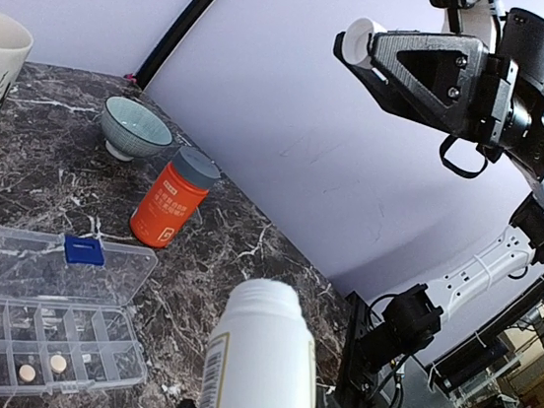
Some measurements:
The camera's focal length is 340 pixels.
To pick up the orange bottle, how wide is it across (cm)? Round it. 5 cm
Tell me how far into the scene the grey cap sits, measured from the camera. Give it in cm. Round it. 32 cm
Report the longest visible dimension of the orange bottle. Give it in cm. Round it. 12 cm
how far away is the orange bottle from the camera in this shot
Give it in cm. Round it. 33 cm
